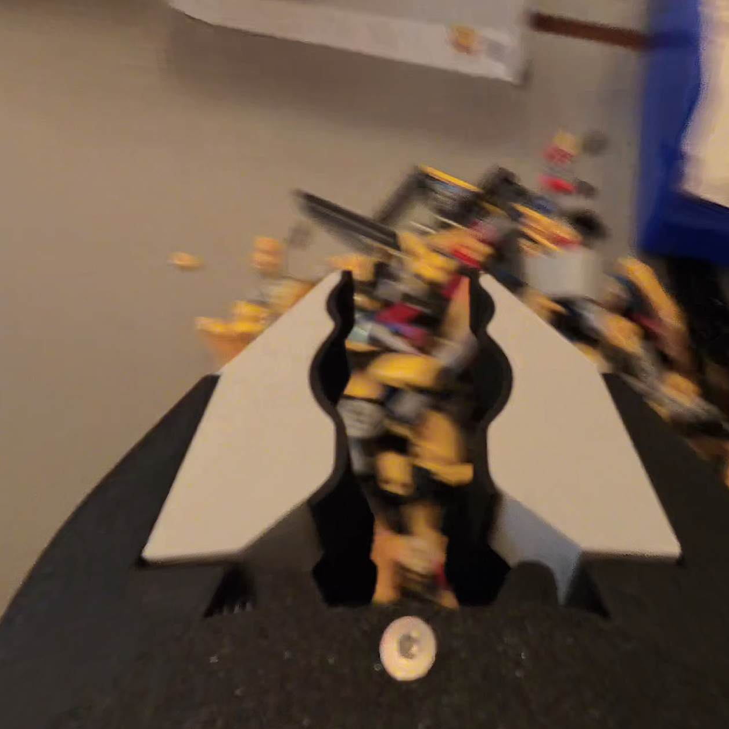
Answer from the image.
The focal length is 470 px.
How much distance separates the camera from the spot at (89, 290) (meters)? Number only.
0.279
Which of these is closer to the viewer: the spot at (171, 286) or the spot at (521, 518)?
spot at (521, 518)
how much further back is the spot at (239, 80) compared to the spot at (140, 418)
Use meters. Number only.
0.081
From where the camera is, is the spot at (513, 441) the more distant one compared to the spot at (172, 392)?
No
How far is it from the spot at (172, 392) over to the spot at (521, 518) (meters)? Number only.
0.218
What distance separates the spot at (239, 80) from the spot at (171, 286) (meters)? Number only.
0.169
